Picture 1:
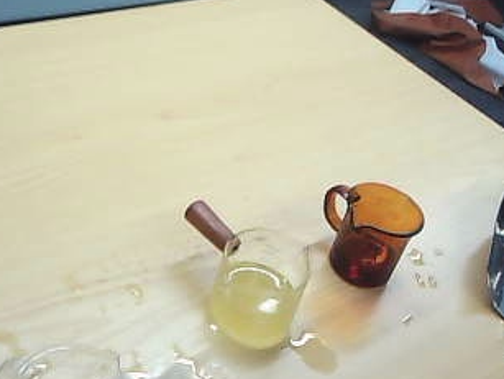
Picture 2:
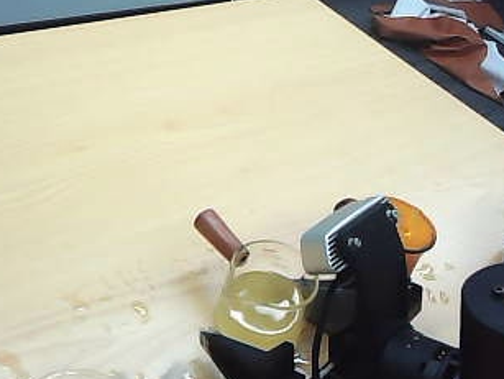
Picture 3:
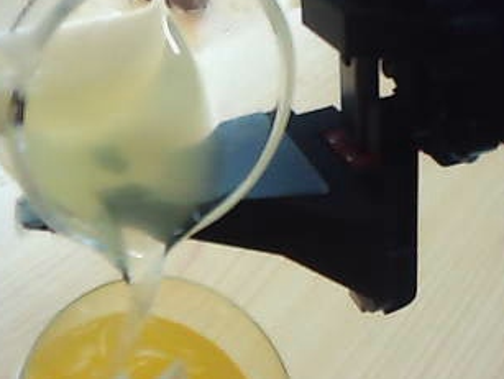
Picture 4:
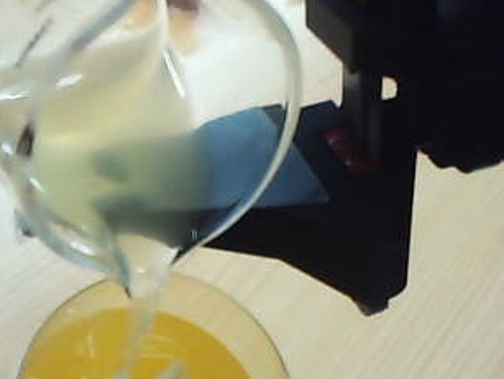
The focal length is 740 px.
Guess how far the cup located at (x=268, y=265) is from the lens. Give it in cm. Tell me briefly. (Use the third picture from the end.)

Looks like 51.8 cm.

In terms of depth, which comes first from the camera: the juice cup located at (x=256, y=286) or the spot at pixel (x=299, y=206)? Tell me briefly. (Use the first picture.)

Looks like the juice cup located at (x=256, y=286).

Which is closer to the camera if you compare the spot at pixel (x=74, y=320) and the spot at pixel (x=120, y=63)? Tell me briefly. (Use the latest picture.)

Should be the spot at pixel (x=120, y=63).

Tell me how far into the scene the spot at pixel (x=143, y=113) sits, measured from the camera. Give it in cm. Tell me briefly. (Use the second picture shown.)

Depth: 68.9 cm.

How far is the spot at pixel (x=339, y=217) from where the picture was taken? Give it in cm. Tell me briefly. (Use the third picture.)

Around 16.9 cm.

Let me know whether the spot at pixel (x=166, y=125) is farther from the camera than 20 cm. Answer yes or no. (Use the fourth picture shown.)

no

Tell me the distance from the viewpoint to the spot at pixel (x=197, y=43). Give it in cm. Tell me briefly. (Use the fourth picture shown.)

Depth: 13.8 cm.

